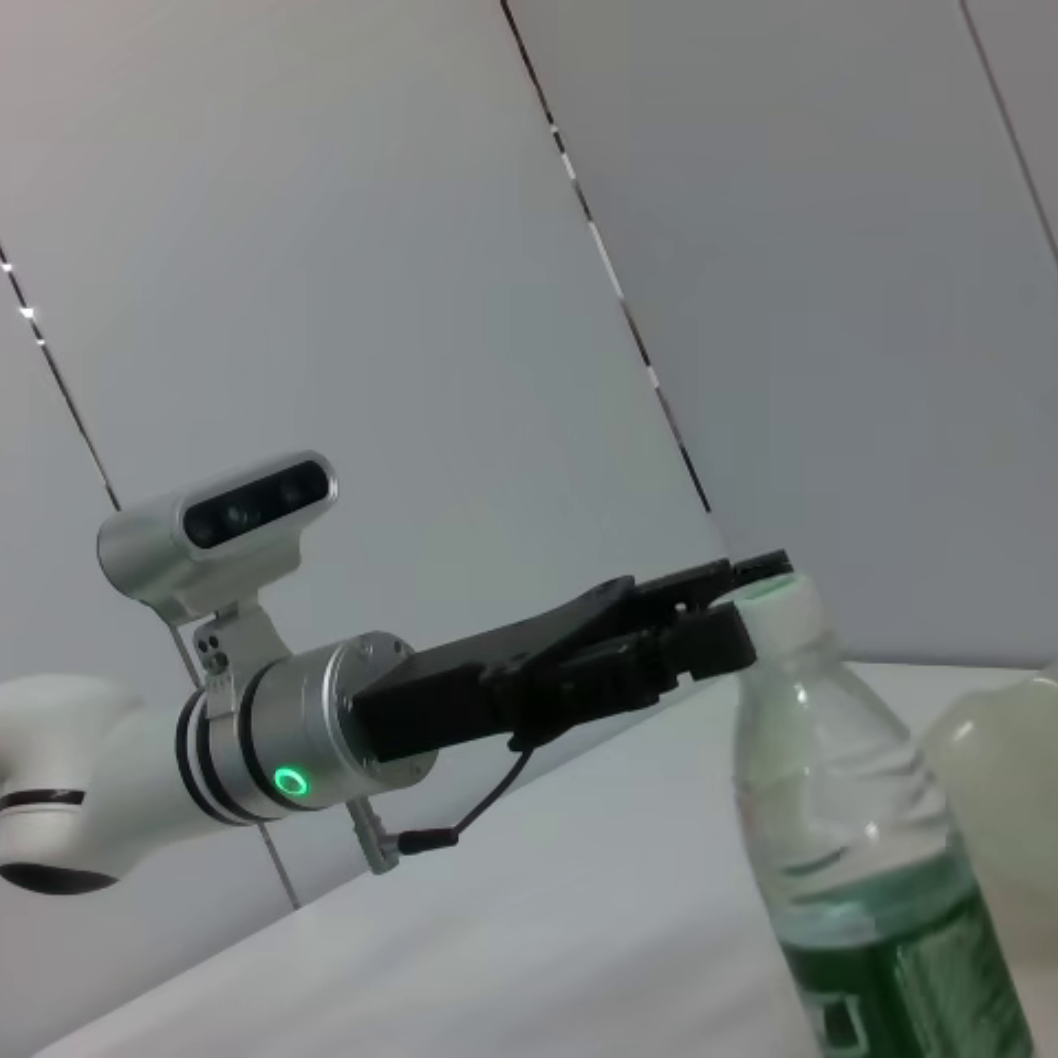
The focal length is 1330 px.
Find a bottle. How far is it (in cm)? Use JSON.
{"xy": [876, 909], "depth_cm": 35.9}
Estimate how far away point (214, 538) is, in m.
0.503
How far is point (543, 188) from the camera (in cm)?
101.0
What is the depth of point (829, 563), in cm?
92.8
